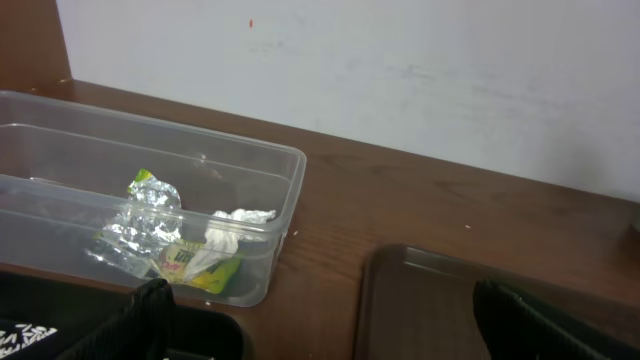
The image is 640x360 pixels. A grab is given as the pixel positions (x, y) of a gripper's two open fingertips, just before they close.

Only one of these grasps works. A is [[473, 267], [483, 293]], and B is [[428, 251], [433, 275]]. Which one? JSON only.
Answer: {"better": "B", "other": "finger_hits_object"}

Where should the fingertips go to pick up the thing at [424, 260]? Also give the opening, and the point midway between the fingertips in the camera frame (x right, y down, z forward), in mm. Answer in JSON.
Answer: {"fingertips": [[428, 246], [433, 280]], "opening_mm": 55, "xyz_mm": [122, 92, 364]}

